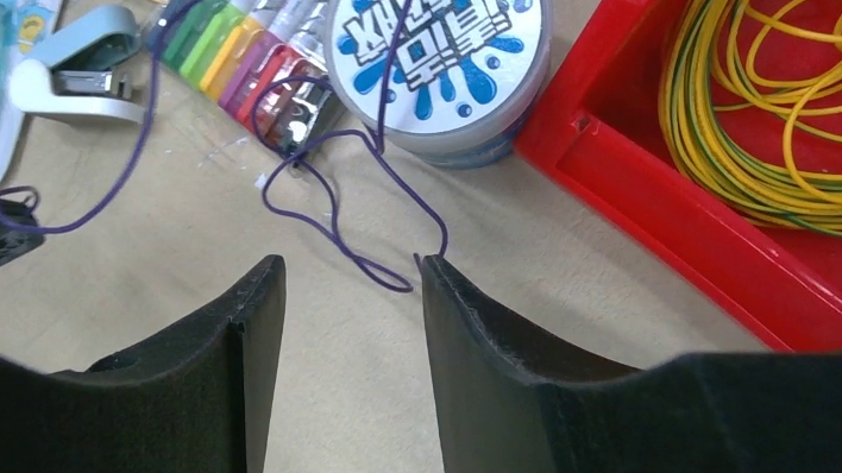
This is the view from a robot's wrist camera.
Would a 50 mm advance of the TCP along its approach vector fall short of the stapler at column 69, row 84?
yes
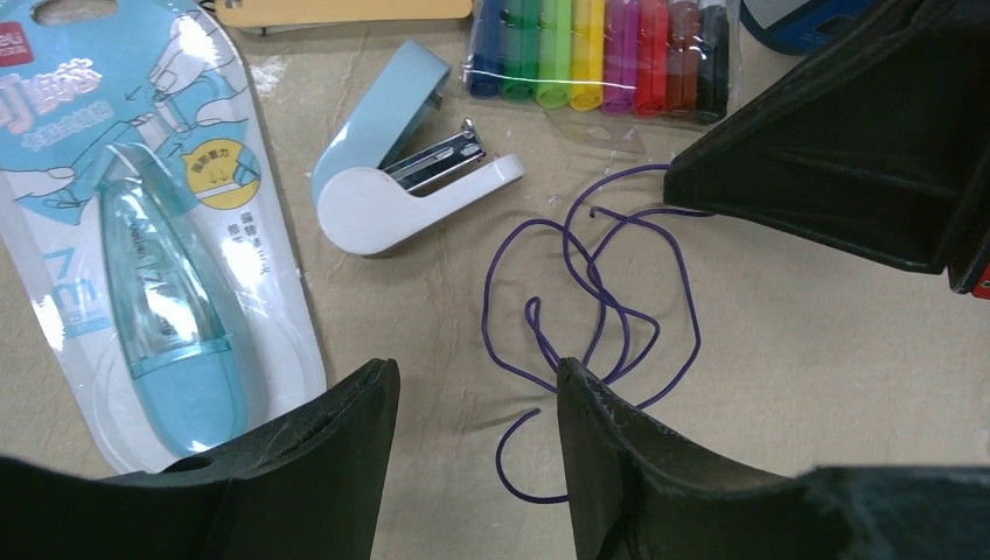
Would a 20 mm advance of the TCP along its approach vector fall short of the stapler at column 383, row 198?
yes
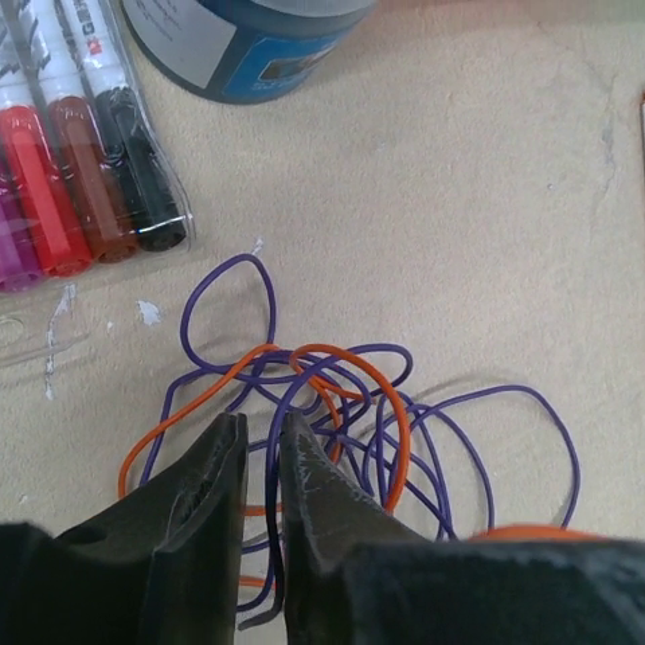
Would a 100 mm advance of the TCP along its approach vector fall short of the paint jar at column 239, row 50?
no
